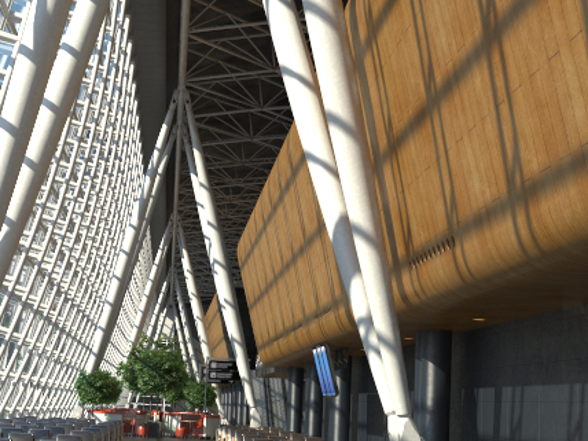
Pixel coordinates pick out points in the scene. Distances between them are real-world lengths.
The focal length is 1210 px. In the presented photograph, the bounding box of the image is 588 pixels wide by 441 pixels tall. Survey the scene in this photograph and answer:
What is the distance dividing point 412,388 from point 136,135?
28.3 m

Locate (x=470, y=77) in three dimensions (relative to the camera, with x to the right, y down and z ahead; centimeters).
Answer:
(189, -153, 1368)

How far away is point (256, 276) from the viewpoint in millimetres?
42308

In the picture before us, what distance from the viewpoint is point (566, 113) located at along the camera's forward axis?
11.1 meters

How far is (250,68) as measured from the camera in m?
57.4

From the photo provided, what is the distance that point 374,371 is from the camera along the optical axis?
20286mm

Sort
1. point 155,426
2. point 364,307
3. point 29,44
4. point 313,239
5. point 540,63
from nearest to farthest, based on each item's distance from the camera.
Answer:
point 540,63, point 29,44, point 364,307, point 313,239, point 155,426

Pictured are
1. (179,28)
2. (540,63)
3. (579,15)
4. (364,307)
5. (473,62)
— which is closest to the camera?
(579,15)

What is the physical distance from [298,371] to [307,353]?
11487 mm

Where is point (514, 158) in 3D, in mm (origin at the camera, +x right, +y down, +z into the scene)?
(2203, -607, 12735)

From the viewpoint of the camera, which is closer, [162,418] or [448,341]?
[448,341]

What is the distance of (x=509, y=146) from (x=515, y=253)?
1.27 m

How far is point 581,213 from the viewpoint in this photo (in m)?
11.3

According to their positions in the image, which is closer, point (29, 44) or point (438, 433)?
point (29, 44)

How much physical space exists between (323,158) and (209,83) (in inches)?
1446

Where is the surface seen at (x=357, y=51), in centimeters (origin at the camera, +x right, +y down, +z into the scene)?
(94, -256, 1904)

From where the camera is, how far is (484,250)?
14.4 m

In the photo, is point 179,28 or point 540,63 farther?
point 179,28

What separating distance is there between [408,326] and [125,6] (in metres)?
18.5

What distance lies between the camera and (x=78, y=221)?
35.7 metres

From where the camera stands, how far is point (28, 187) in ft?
67.6

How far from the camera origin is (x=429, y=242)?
16899 mm

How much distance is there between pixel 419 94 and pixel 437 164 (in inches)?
37.2
